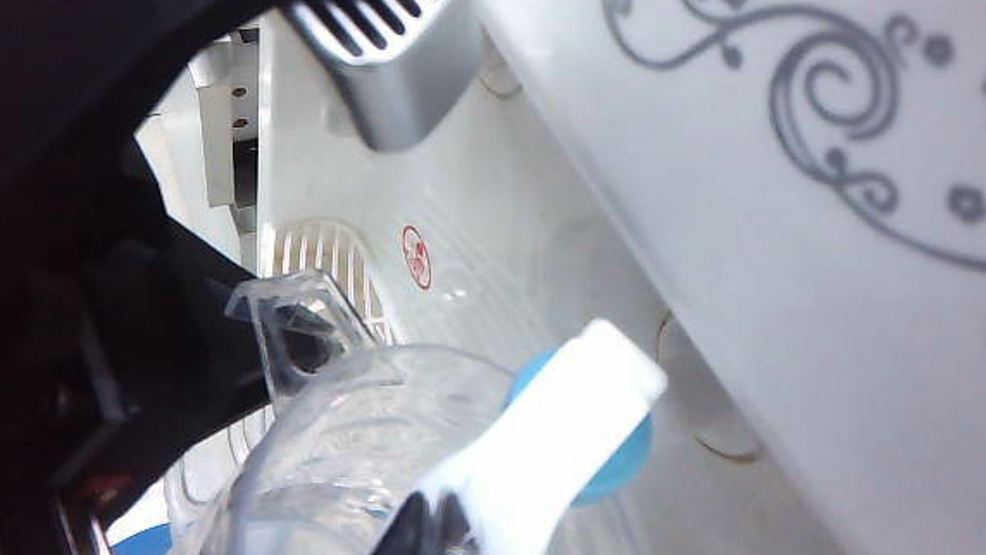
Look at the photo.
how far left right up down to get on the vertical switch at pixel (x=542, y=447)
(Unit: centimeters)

1.4 cm right and 0.1 cm up in the end effector's frame.

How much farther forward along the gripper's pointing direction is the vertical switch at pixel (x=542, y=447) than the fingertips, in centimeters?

The vertical switch at pixel (x=542, y=447): 0.8 cm.

